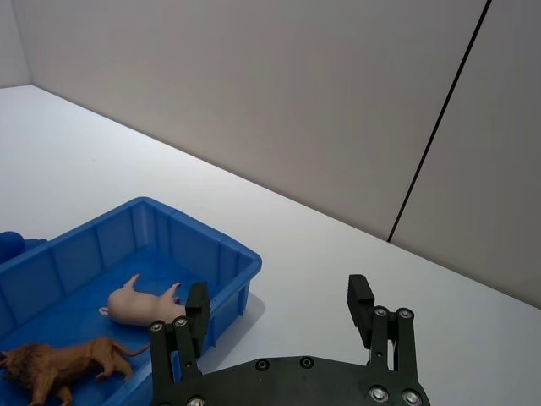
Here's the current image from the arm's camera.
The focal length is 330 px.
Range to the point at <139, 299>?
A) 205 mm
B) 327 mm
B)
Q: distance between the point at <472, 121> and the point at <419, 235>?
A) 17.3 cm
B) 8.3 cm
A)
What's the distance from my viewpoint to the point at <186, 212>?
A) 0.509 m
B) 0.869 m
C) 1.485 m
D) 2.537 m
A)
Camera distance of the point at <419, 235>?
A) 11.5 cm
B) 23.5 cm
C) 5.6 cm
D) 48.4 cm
D)
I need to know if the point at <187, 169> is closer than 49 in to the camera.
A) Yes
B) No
A)
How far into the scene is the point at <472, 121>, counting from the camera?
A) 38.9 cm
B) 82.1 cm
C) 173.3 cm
A)
